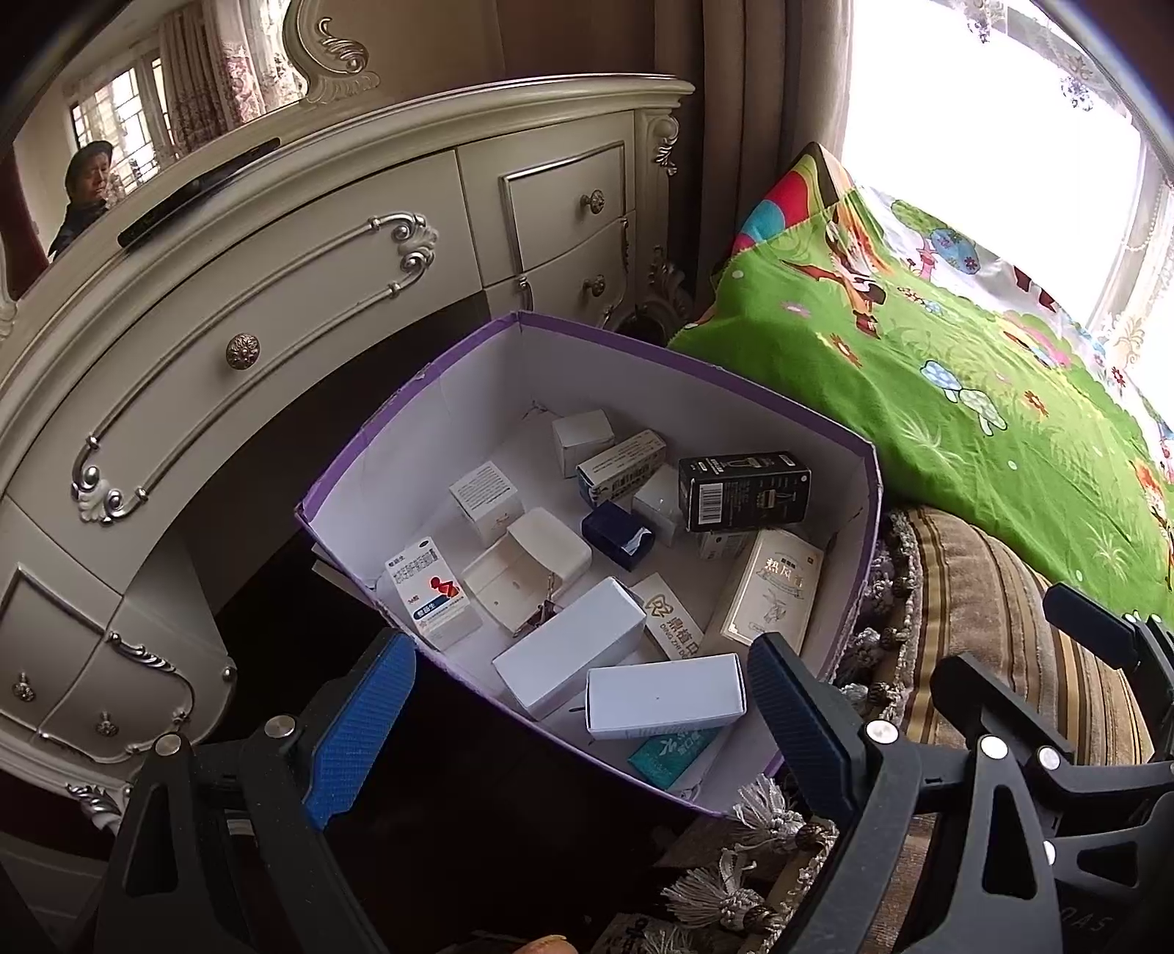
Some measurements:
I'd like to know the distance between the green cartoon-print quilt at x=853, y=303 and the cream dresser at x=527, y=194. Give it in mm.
It comes to 333 mm.
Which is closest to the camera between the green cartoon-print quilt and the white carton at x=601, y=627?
The white carton.
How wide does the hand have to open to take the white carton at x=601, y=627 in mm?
Somewhere near 35 mm.
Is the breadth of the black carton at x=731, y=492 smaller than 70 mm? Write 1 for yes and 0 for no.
1
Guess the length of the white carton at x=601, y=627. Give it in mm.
I'd say 87 mm.
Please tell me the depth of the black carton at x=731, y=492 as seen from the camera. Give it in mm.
I'd estimate 269 mm.
